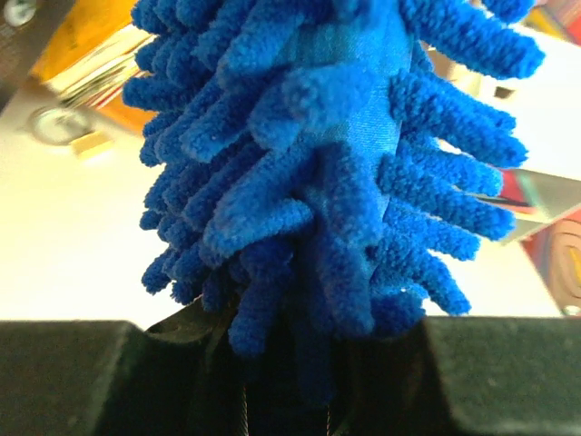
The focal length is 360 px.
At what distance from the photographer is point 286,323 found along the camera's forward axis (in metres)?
0.08

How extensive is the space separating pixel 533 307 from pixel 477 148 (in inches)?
32.76

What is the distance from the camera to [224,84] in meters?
0.07

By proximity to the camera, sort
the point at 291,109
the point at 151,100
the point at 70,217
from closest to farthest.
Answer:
the point at 291,109, the point at 151,100, the point at 70,217

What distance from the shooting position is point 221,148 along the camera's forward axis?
0.241 feet

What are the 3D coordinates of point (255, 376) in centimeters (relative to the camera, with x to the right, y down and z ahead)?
(-0.8, 3.4, 7.6)

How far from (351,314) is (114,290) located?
0.51 meters

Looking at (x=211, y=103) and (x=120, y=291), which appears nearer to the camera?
(x=211, y=103)

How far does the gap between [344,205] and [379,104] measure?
0.87 inches

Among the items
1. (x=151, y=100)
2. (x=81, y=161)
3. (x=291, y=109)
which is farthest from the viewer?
(x=81, y=161)

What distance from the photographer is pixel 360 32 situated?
6.2 centimetres

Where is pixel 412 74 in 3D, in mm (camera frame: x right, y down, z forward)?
(24, -28, 69)

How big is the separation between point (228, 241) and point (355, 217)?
0.079 feet

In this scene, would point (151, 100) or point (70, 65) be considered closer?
point (151, 100)

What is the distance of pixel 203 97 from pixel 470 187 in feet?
0.20

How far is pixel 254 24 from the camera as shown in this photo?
0.06 metres

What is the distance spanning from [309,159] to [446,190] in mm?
28

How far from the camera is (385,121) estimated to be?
7.1 cm

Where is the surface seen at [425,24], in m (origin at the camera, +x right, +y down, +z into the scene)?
(0.025, -0.036, 0.066)

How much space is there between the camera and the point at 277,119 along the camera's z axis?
0.205ft

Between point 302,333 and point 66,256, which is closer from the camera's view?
point 302,333

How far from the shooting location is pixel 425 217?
80 mm

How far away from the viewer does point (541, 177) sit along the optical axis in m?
0.72
